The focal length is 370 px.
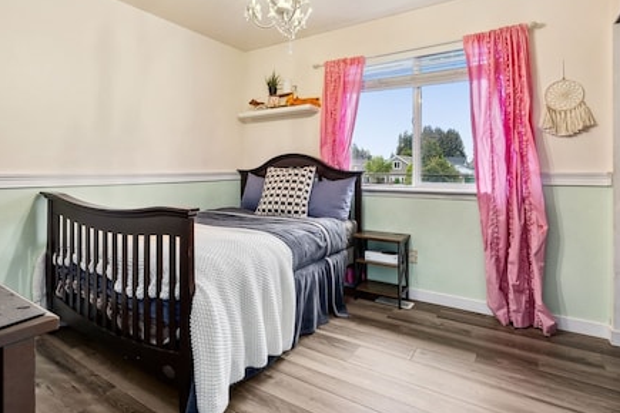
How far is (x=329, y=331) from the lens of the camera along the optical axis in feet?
8.44

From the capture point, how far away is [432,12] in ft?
9.69

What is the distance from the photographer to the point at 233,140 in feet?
12.9

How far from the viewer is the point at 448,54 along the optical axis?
9.81 ft

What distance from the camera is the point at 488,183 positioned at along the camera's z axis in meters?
2.77

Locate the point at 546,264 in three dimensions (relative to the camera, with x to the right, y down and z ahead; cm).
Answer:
(162, 38, 273)

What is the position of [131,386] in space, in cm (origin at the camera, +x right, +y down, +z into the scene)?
(-90, 89, 184)

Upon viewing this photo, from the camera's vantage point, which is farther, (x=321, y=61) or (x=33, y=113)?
(x=321, y=61)

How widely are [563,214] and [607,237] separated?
26 centimetres

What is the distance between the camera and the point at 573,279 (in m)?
2.67

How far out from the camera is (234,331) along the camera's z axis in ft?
5.59

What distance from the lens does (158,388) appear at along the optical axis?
185cm

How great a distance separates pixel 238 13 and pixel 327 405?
290 cm

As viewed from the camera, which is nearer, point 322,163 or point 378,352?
point 378,352

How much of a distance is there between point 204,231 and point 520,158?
86.1 inches

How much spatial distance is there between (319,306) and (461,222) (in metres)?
1.30

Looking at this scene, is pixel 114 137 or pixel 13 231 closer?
pixel 13 231

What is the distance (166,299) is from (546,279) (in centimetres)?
253

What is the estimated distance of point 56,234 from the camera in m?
2.26

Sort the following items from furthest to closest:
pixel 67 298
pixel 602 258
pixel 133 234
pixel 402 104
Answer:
pixel 402 104
pixel 602 258
pixel 67 298
pixel 133 234

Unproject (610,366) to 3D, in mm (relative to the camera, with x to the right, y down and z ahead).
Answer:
(1635, 864, 2251)

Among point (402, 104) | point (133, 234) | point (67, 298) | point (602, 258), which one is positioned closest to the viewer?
point (133, 234)

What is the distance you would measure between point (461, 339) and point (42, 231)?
2866 millimetres
